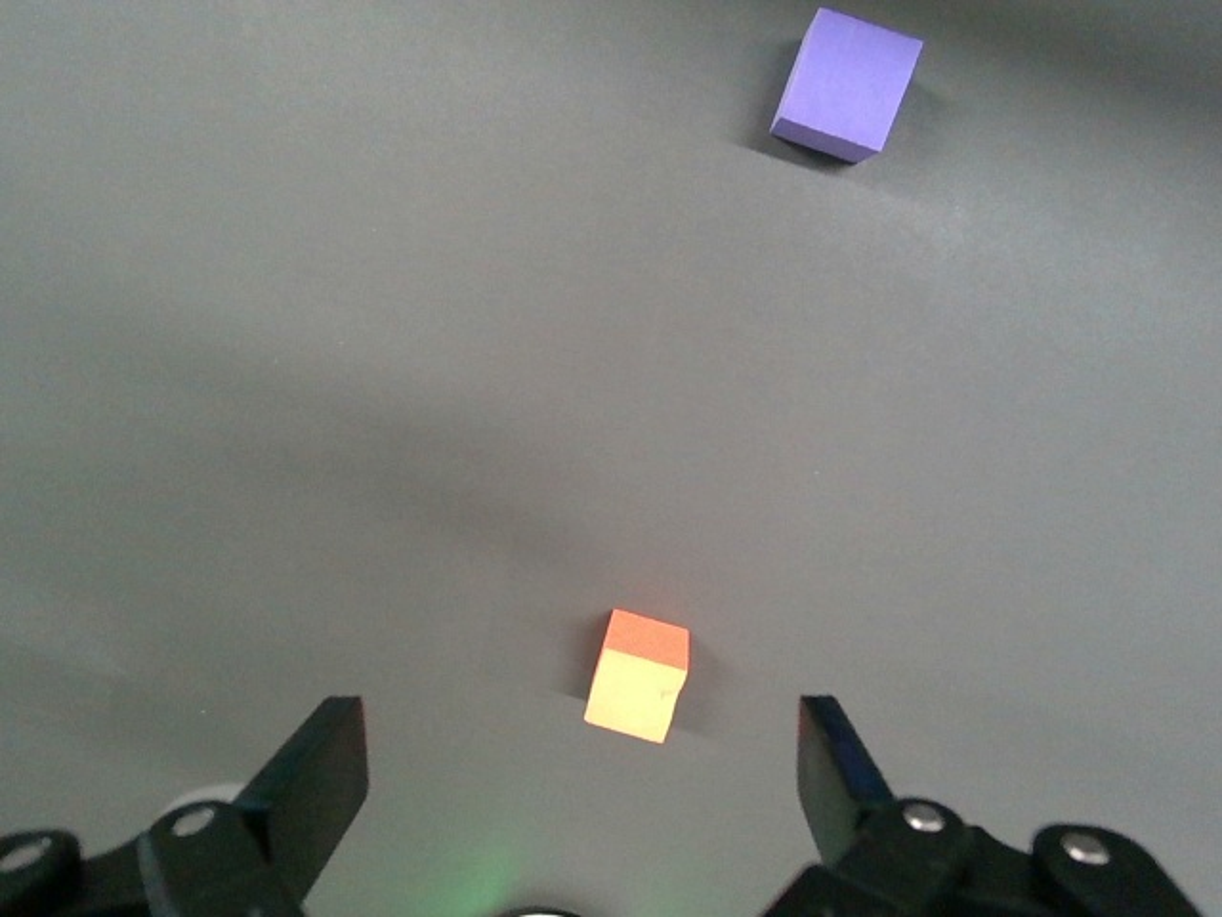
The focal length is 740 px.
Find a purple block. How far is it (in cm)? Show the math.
Position in the image: (848, 85)
Opposite edges: (793, 68), (900, 108)
Apparent size = sqrt((900 - 793)**2 + (108 - 68)**2) = 114 px
Physical size ~ 6.4 cm
Distance = focal length * physical size / apparent size = 740 * 6.4 / 114 = 41.5 cm
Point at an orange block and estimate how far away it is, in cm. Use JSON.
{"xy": [636, 675], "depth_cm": 51.9}
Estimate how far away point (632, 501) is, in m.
0.545
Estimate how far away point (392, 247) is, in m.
0.514
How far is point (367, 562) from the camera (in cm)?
57.6
